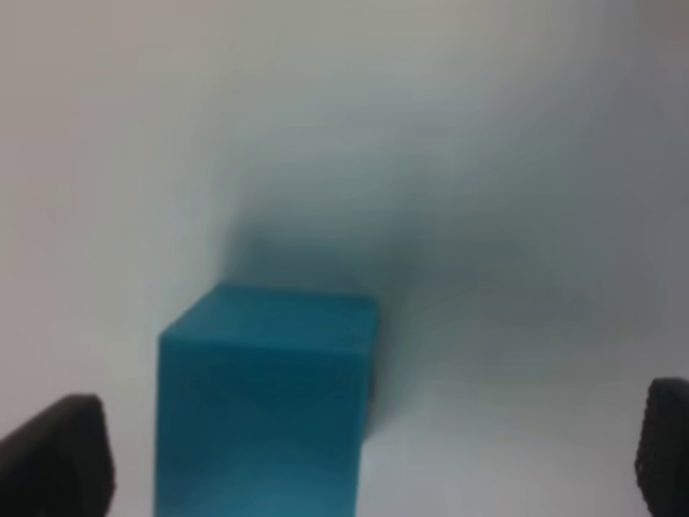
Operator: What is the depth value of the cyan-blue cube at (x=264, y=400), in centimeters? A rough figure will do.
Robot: roughly 12 cm
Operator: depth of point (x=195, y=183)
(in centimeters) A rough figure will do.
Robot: roughly 16 cm
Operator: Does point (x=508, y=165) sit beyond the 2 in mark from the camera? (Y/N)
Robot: Y
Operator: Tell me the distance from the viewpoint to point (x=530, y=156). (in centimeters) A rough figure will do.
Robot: roughly 15 cm
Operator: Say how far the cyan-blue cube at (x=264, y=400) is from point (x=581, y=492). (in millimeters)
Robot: roughly 94 mm
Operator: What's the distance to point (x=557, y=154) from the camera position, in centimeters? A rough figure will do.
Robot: roughly 15 cm
